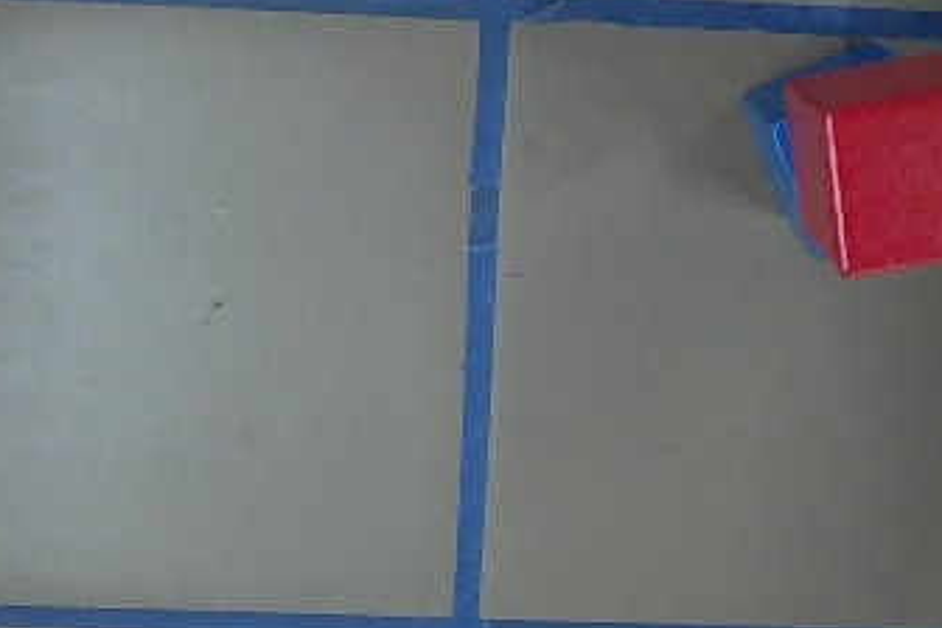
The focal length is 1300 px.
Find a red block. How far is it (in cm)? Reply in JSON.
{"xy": [901, 152], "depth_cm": 35.0}
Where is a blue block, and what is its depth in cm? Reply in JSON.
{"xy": [763, 105], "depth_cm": 42.0}
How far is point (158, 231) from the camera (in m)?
0.452
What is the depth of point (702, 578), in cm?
50.0
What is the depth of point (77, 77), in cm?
43.6
